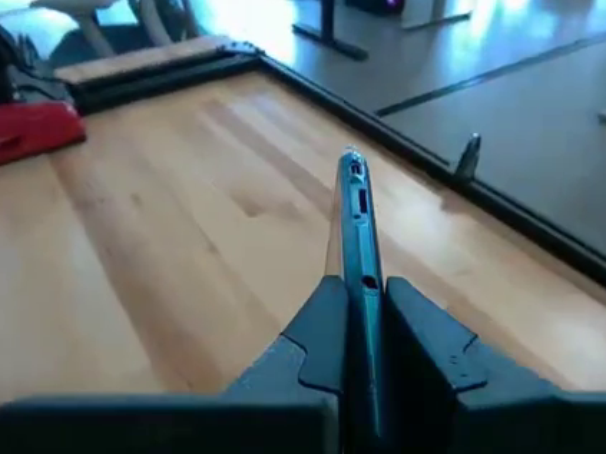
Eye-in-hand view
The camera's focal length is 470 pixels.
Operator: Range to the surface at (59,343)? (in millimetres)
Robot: 364 mm
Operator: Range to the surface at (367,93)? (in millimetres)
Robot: 2485 mm
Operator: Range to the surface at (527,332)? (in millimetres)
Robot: 352 mm
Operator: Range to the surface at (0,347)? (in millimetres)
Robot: 363 mm
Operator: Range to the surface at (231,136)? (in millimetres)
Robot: 593 mm
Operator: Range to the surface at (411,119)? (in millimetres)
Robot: 2247 mm
